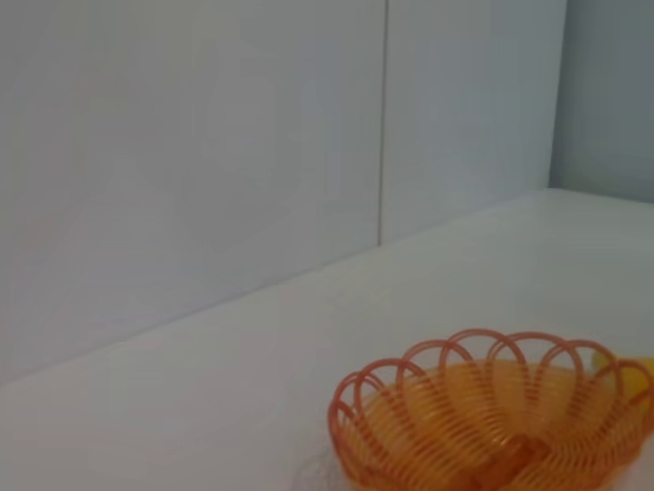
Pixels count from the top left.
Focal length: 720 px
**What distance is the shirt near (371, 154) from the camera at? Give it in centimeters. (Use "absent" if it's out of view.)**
absent

**Looking at this photo, what's the depth of the spot at (405, 387)? Give it in centimeters.**
Roughly 37.9 centimetres

**The spot at (470, 112): less than 130 centimetres from camera? Answer yes or no.**
Yes

**Tell me how far into the scene the white panelled wall near (174, 141) sits, measured from the camera. Give it in centimeters. (Use "absent" if it's out of view.)**
Roughly 51.4 centimetres

